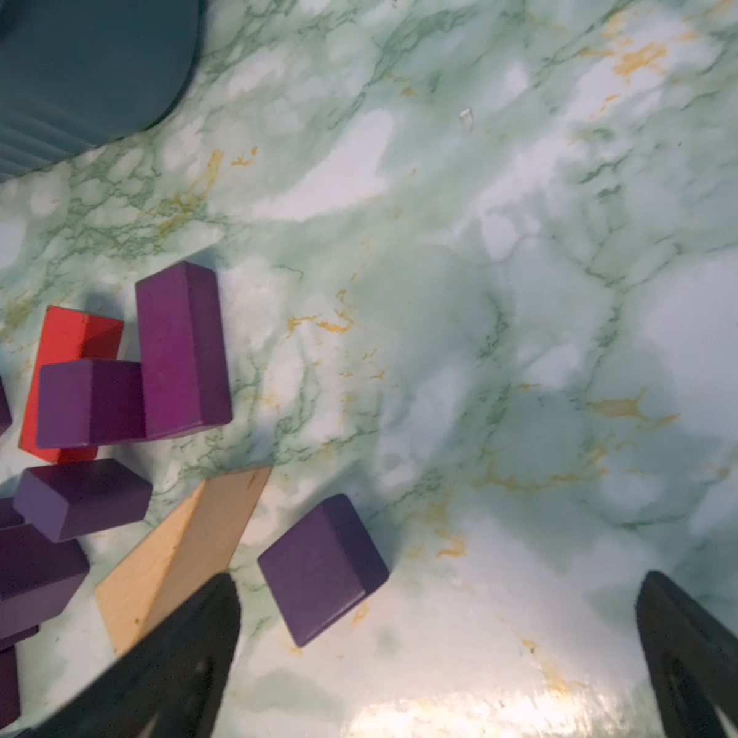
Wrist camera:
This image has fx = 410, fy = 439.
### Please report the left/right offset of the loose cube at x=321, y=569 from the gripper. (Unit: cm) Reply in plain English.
Around 3.2 cm to the left.

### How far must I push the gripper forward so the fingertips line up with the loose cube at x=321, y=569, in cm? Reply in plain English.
2.2 cm forward.

